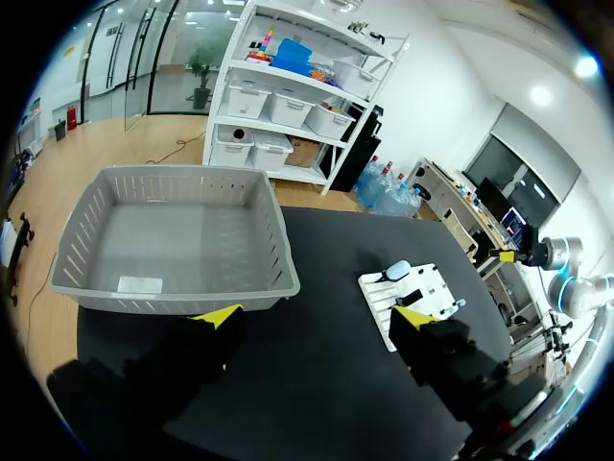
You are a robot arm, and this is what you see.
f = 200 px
Is point 379,249 at less than 80 centimetres from the camera? Answer in JSON. -> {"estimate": true}
Is the camera more than 100 centimetres away from point 394,184? Answer in JSON. -> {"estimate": true}
I want to know how far point 346,72 is from point 453,296. Answer in cm. Round it. Answer in JSON. -> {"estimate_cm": 152}
I'd like the distance from the camera to point 361,205. Answer in cm. Round it. Answer in JSON. -> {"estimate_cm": 213}
camera distance: point 371,293 less than point 453,296? Answer in JSON. -> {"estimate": true}
